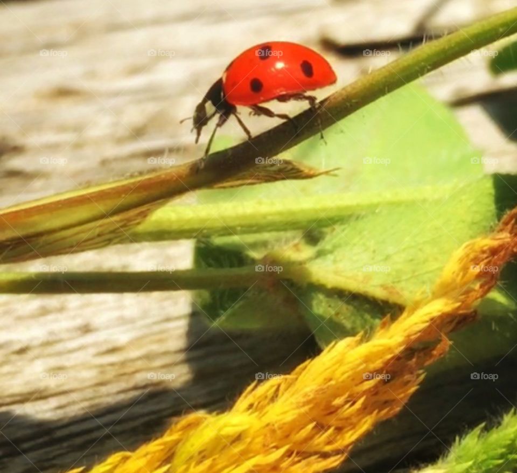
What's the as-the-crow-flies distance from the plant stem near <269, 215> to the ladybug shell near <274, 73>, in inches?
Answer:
0.3 inches
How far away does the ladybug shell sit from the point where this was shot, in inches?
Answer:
2.8 inches
